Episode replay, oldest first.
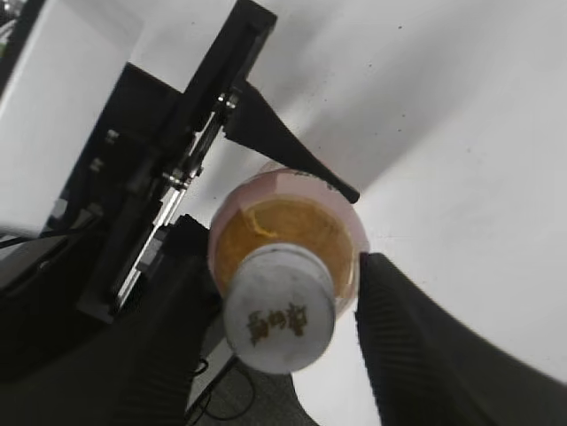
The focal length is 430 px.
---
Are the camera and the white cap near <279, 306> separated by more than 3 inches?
Yes.
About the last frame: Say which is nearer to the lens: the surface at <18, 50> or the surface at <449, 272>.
surface at <18, 50>
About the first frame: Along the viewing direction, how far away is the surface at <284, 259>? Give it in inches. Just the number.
4.1
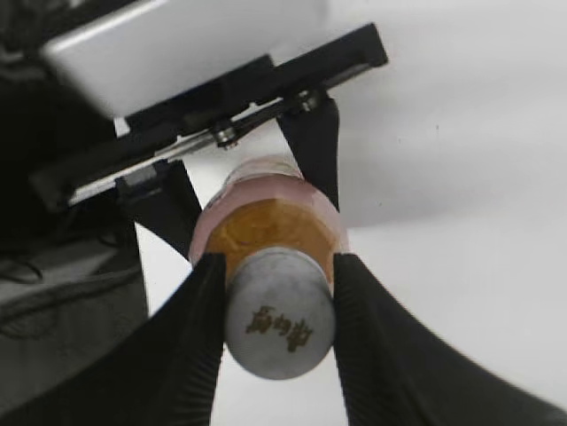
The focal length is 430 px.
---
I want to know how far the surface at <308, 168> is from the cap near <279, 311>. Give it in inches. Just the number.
3.5
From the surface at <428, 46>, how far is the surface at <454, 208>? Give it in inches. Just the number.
4.6
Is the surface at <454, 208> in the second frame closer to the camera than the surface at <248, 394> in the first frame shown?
Yes.
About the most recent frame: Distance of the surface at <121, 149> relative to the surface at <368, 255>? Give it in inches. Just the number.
8.2
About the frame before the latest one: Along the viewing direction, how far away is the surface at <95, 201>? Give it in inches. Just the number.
6.5
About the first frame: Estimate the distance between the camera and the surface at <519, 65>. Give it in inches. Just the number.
11.1
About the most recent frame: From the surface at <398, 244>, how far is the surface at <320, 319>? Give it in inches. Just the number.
9.1
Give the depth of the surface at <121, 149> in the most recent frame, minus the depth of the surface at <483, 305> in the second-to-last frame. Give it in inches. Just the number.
-6.0
